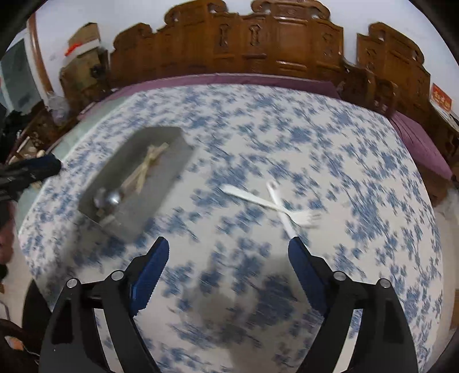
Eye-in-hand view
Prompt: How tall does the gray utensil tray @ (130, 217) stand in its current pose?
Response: I'd say 5.6 cm.

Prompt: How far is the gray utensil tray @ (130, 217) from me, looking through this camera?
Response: Around 19.9 cm.

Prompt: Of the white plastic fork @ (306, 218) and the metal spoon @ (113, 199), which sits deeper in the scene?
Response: It's the metal spoon.

